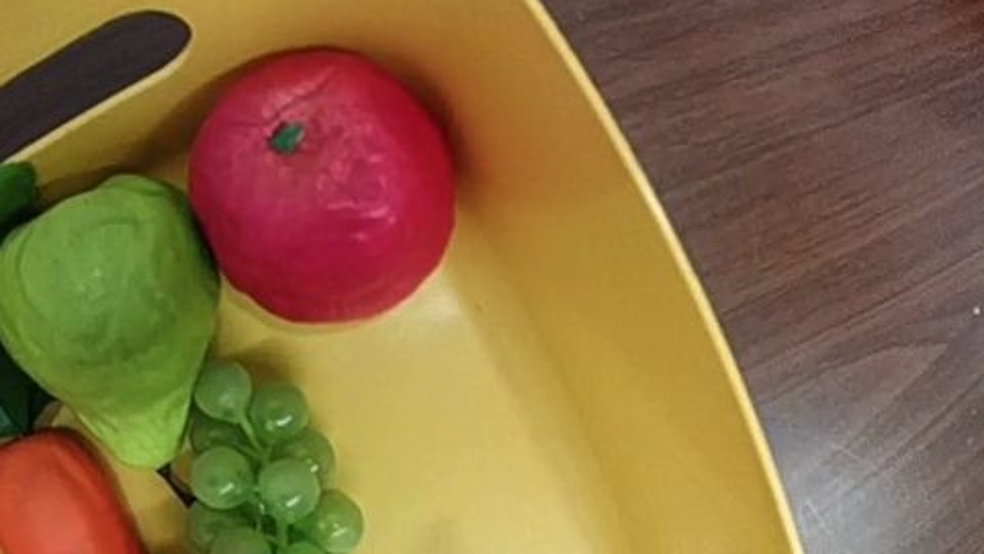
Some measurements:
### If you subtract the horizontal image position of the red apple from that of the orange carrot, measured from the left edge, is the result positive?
no

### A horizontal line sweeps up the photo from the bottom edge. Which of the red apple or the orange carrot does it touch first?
the orange carrot

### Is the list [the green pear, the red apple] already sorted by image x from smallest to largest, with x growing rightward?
yes

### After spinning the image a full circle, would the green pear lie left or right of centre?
left

